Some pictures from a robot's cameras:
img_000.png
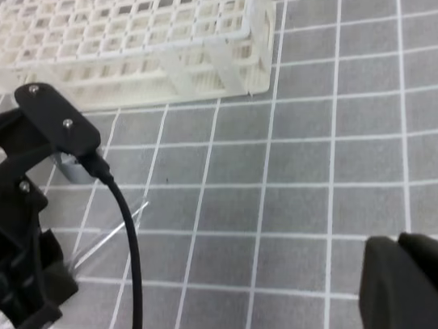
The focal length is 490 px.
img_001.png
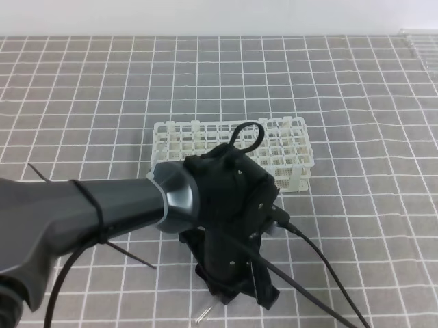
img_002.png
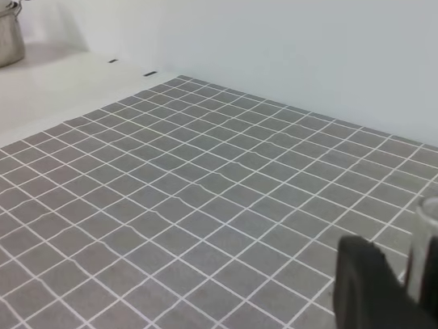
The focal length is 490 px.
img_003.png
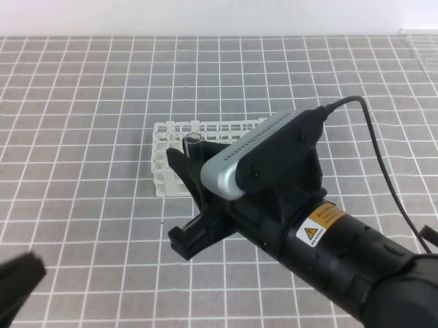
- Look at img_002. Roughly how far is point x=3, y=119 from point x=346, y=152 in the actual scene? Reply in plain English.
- The segment joining point x=3, y=119 and point x=346, y=152 has a length of 59.7 cm.
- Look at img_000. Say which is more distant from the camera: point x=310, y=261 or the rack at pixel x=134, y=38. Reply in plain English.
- Measured from the camera, the farther of point x=310, y=261 and the rack at pixel x=134, y=38 is the rack at pixel x=134, y=38.
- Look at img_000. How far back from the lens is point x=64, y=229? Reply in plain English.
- Along the camera's viewing axis, point x=64, y=229 is 39.0 cm out.
